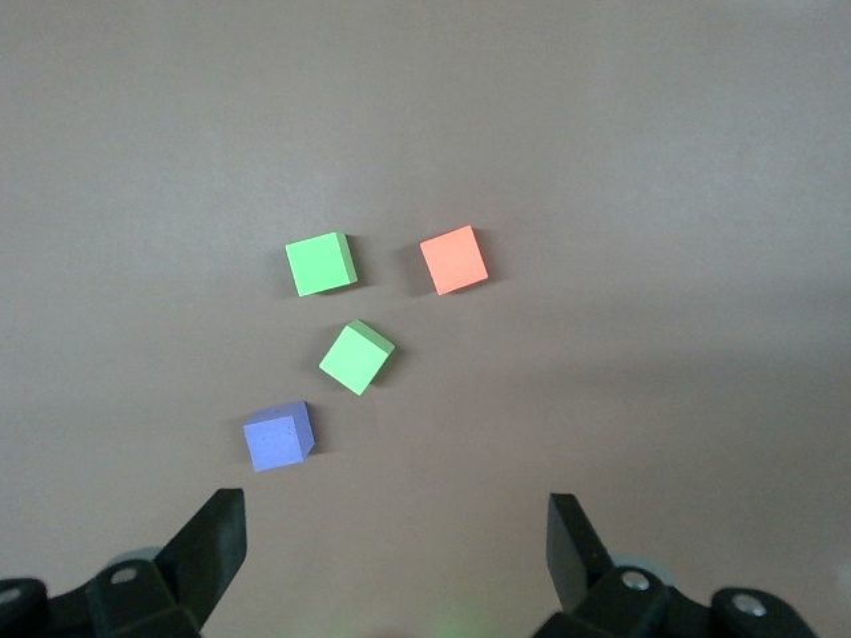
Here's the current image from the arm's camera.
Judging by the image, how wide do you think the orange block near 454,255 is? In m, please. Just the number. 0.06
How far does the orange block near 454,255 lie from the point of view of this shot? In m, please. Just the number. 0.58
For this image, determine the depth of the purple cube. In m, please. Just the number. 0.61
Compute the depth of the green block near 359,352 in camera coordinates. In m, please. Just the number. 0.60
